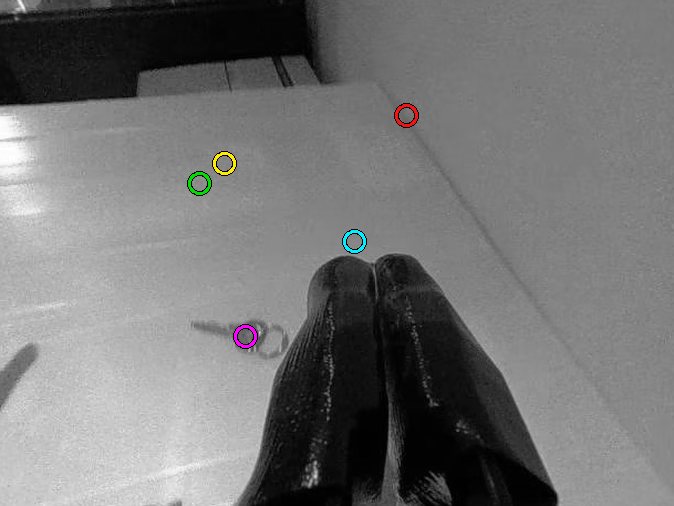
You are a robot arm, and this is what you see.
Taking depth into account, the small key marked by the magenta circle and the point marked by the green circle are 178 mm apart.
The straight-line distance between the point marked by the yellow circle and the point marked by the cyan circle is 163 mm.
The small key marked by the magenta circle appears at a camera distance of 296 mm.
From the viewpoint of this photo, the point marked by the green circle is 410 mm away.
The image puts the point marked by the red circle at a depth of 496 mm.
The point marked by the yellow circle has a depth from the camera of 434 mm.
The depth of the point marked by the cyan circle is 363 mm.
